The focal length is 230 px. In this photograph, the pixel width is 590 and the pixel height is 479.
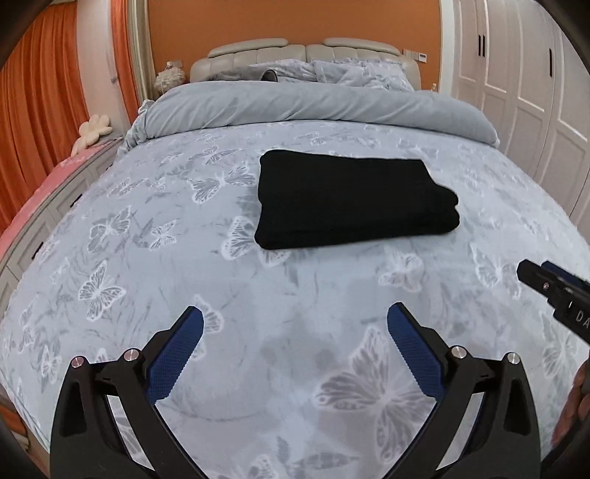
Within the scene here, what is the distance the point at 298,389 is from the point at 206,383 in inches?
3.49

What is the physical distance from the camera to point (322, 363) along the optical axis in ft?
0.627

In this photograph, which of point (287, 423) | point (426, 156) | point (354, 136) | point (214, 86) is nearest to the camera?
point (287, 423)

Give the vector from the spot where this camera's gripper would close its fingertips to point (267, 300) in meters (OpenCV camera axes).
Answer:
(-0.029, 0.033, 0.115)

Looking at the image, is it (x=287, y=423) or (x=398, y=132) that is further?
(x=398, y=132)

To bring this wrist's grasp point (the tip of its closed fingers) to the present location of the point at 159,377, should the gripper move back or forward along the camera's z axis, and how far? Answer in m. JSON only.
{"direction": "back", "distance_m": 0.068}

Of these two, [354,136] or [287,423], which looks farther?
[354,136]

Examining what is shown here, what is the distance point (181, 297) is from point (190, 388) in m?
0.116

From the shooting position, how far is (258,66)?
40.03 inches

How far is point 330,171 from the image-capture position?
1.138 ft

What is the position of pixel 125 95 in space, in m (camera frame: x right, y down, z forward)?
(-1.365, -1.174, 1.181)

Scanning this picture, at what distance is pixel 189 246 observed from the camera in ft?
1.032

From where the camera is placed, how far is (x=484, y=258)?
0.260m

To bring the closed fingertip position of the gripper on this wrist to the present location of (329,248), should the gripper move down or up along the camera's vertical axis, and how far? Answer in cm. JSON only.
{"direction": "up", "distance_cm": 2.4}

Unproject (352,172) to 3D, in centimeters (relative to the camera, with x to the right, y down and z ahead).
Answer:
(9.5, -10.8, 34.5)

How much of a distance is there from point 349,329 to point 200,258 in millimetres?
212

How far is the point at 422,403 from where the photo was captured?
5.74 inches

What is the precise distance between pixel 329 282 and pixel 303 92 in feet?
2.643

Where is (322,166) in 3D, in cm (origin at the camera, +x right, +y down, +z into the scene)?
(4.8, -12.1, 36.0)

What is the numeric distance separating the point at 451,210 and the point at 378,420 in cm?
28.9

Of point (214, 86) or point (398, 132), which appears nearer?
point (398, 132)

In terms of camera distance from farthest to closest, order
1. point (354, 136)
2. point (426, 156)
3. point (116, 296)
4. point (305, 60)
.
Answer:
point (305, 60) → point (354, 136) → point (426, 156) → point (116, 296)

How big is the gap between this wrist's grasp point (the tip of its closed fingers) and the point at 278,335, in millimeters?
106

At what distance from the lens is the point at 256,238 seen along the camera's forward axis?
0.944 feet

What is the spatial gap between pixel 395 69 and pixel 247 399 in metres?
1.774

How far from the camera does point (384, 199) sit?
0.295 metres

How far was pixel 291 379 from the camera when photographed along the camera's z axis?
0.595ft
